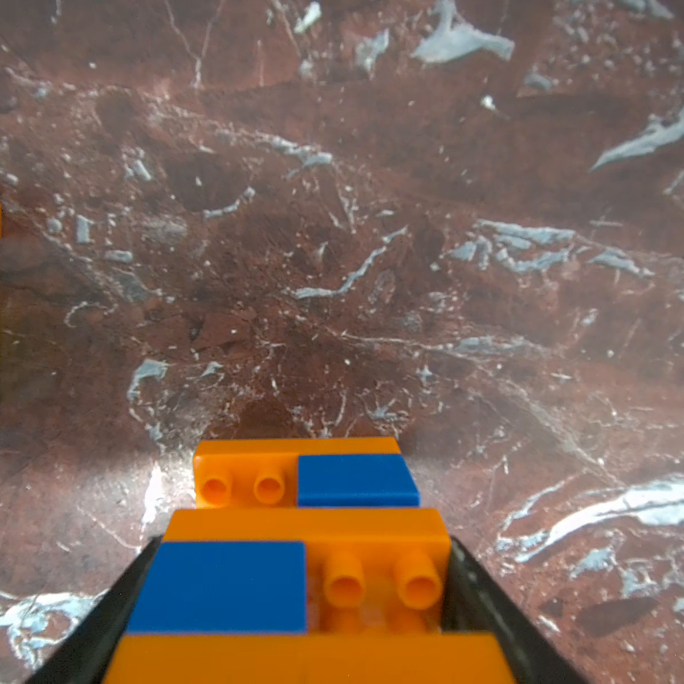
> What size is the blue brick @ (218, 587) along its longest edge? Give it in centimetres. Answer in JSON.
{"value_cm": 3.2}
